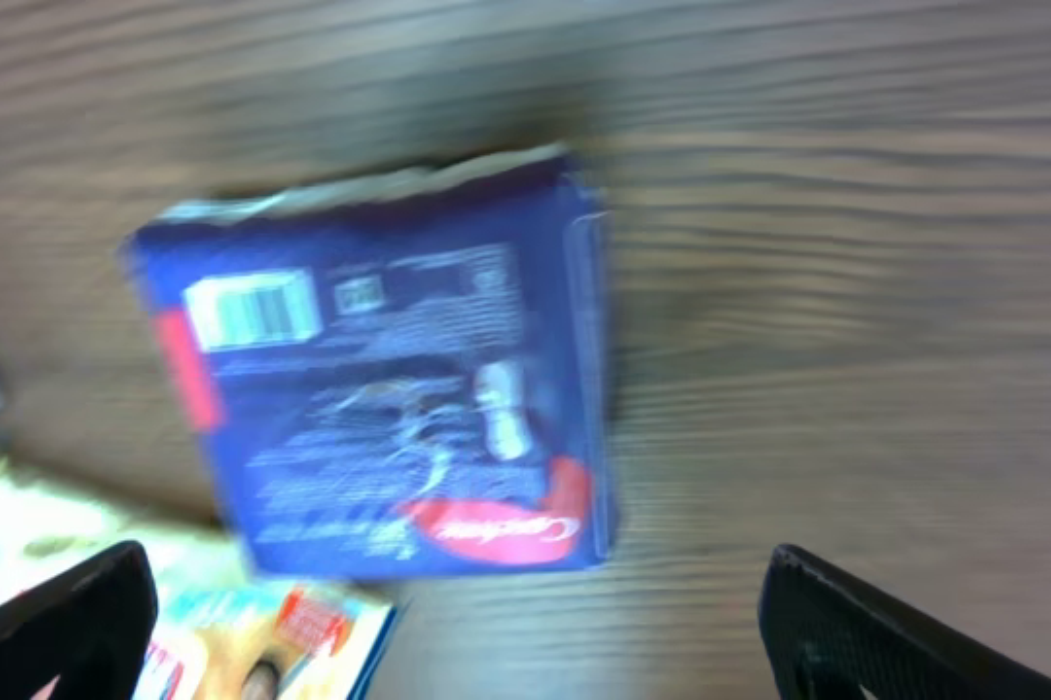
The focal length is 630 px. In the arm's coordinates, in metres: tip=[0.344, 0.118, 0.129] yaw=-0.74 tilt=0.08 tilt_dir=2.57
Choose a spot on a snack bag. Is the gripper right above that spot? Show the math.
Snack bag: at (378, 304)
Going straight down, the gripper lands at: (479, 352)
Gap right in the image ≈ -0.026 m
Gap up in the image ≈ 0.013 m
Image right, in the arm's axes = (cos(yaw), sin(yaw)) = (cos(-0.74), sin(-0.74)) = (0.738, -0.674)
Image up, in the arm's axes = (-sin(yaw), cos(yaw)) = (0.674, 0.738)
Move = gap right × image right + gap up × image up = -0.026 × (0.738, -0.674) + 0.013 × (0.674, 0.738) = (-0.010, 0.027) m
New position = tip + move = (0.344, 0.118) + (-0.010, 0.027) = (0.334, 0.145) m
Distance to move = √((-0.010)² + 0.027²) = 0.029 m
Lined up (within 0.02 m)? 0.029 ≥ 0.02, so no
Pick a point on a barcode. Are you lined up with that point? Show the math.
Barcode: at (250, 310)
Going straight down, the gripper lands at: (479, 352)
Gap right in the image ≈ -0.061 m
Gap up in the image ≈ 0.009 m
Image right, in the arm's axes = (cos(yaw), sin(yaw)) = (cos(-0.74), sin(-0.74)) = (0.738, -0.674)
Image up, in the arm's axes = (-sin(yaw), cos(yaw)) = (0.674, 0.738)
Move = gap right × image right + gap up × image up = -0.061 × (0.738, -0.674) + 0.009 × (0.674, 0.738) = (-0.039, 0.048) m
New position = tip + move = (0.344, 0.118) + (-0.039, 0.048) = (0.305, 0.166) m
Distance to move = √((-0.039)² + 0.048²) = 0.062 m
Lined up (within 0.02 m)? 0.062 ≥ 0.02, so no
